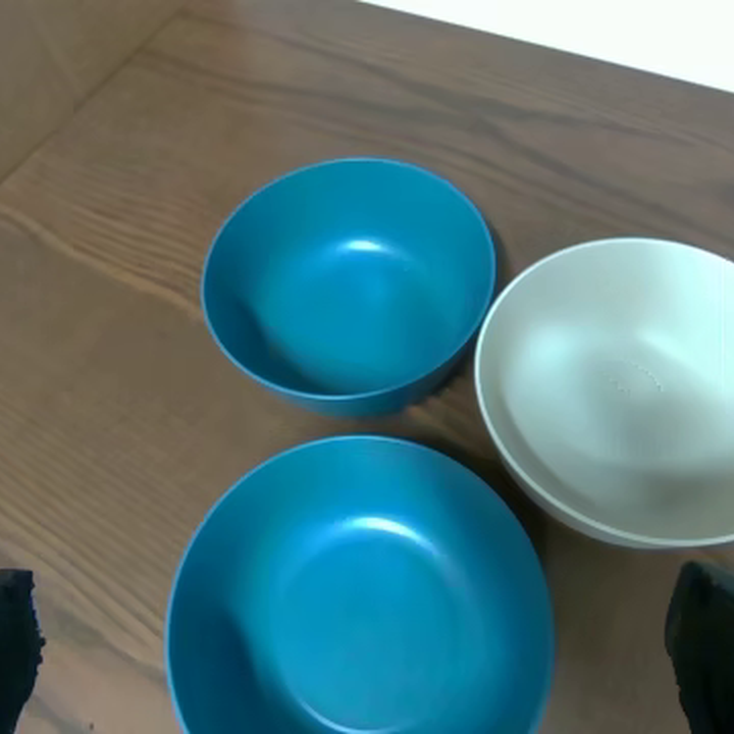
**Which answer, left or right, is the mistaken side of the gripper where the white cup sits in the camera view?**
left

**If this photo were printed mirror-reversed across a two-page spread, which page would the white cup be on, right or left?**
left

